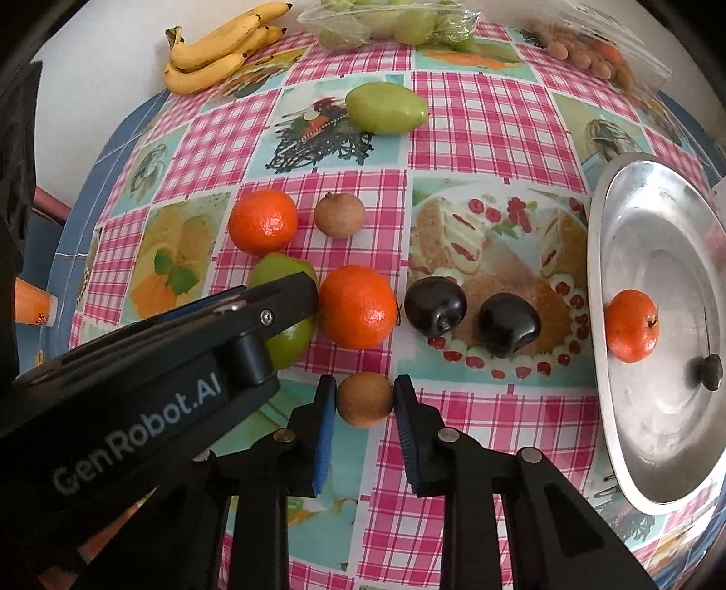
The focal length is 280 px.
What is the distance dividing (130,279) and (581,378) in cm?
35.3

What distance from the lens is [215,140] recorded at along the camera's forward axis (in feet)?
0.679

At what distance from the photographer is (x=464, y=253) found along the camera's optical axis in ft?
0.454

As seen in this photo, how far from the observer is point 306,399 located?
14.0 cm

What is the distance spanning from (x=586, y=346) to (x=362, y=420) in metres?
0.125

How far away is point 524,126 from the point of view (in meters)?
0.144

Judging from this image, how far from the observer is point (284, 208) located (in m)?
0.138

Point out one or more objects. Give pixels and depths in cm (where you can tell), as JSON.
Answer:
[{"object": "small brown fruit", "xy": [364, 400], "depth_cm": 11.2}, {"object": "silver tray", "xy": [657, 430]}, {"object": "orange", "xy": [356, 306], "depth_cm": 11.2}, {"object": "small dark knob", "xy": [710, 371]}]

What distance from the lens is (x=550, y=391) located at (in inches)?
4.51

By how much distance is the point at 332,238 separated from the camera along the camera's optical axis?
0.512 ft

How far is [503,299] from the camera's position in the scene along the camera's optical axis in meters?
0.114

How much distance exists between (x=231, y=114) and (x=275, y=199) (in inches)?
7.27

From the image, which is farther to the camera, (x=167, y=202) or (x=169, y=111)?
(x=169, y=111)

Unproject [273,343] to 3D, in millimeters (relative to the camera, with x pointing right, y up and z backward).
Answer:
(-38, -14, -117)

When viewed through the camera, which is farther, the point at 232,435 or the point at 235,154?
the point at 235,154

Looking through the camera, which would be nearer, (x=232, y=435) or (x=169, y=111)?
(x=232, y=435)

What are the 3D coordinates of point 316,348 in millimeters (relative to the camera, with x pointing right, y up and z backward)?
(-24, -19, -145)

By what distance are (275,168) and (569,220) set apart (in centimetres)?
20.3
